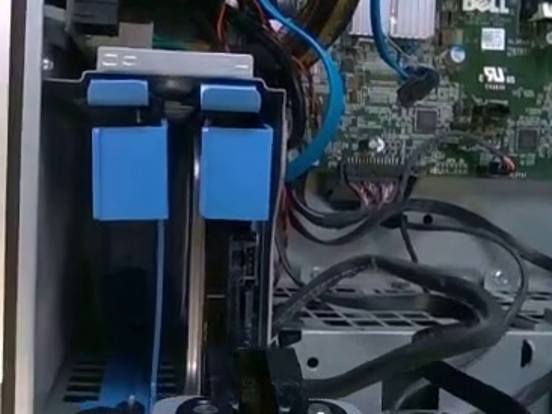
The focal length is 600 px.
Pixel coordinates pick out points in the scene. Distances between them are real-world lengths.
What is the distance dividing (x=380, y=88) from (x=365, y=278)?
0.101m

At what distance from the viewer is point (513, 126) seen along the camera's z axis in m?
0.336

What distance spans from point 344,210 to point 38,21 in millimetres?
208

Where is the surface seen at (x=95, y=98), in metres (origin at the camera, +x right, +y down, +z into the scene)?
(-0.049, -0.030, 0.158)

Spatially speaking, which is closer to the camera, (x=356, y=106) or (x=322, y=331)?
(x=322, y=331)

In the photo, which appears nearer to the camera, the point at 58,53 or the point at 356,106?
the point at 58,53

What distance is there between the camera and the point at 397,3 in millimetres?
311

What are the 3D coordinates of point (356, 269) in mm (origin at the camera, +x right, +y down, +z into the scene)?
(41, 33, 322)

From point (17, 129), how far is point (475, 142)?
0.832 ft

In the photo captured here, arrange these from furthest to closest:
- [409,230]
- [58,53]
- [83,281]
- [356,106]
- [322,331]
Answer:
[409,230], [356,106], [83,281], [322,331], [58,53]

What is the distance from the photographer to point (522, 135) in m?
0.337

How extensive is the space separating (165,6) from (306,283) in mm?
152

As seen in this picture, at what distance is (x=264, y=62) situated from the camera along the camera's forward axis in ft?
0.773

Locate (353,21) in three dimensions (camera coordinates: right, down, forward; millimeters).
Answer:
(39, -94, 308)

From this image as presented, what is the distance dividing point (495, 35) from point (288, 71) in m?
0.152

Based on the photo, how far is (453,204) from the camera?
1.111 feet

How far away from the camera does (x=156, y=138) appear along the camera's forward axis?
16.5cm

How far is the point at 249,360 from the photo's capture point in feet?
0.522

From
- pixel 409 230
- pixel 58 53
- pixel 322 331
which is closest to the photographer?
pixel 58 53

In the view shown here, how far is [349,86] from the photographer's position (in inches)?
12.30

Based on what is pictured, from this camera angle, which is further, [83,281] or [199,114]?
[83,281]

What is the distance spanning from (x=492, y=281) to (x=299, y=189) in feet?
0.400

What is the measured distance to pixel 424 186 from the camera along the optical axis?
13.31 inches
